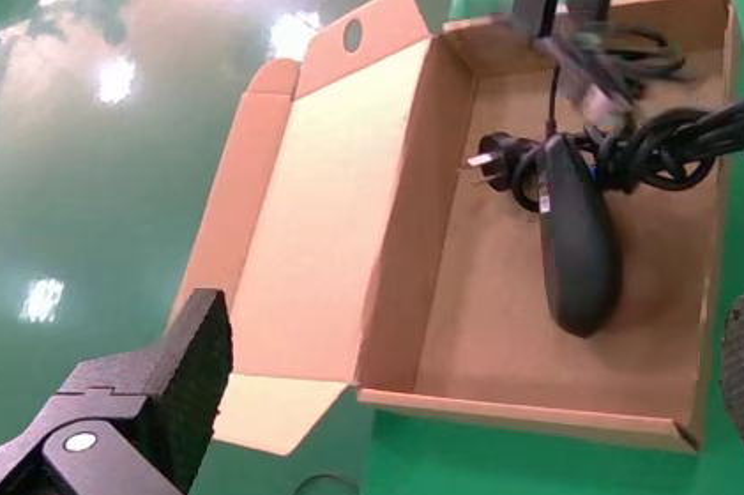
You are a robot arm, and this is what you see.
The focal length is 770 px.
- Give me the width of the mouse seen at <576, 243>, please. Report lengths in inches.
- 1.4 inches
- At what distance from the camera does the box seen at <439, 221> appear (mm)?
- 477 millimeters
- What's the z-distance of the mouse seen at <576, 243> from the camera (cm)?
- 37.0 centimeters
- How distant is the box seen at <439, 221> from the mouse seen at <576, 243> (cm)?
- 12.6 centimeters
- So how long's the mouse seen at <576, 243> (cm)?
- 9.4 centimeters
